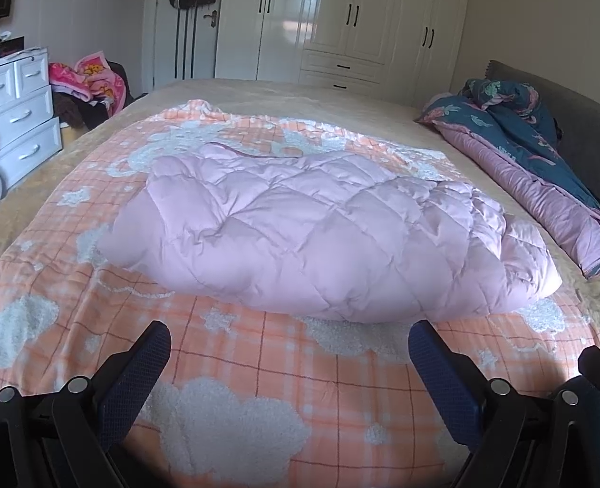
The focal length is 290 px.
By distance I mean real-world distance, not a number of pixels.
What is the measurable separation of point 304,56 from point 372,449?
2906 mm

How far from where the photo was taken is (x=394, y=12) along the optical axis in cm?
206.7

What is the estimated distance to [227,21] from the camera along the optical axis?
2.063 m

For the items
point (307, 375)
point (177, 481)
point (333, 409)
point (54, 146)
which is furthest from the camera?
point (54, 146)

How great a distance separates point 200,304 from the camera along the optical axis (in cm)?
29.6

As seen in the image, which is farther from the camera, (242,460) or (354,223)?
(354,223)

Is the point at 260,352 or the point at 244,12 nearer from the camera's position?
the point at 260,352

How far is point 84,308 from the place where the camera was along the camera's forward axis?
0.237m

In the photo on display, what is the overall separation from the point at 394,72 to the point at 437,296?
2.955 metres

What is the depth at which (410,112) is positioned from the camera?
1.678 meters

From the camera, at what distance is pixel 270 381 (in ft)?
0.815

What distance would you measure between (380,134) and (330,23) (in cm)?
201.1

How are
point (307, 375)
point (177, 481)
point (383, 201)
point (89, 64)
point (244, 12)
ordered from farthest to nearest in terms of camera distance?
point (244, 12) → point (89, 64) → point (383, 201) → point (307, 375) → point (177, 481)

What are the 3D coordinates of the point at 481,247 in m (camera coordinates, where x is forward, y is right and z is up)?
(0.318, 0.229, -0.004)

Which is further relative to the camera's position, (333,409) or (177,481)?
(333,409)

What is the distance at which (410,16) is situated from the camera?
2090 mm

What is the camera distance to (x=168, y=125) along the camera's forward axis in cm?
72.6

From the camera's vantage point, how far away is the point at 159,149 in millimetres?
596

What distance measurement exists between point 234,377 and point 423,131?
1378mm

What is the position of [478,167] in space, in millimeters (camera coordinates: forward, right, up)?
(996, 721, 308)

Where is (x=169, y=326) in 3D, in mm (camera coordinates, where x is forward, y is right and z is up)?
(265, -131, -83)

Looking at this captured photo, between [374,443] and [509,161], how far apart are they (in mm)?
1080

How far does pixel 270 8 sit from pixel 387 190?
8.835 feet
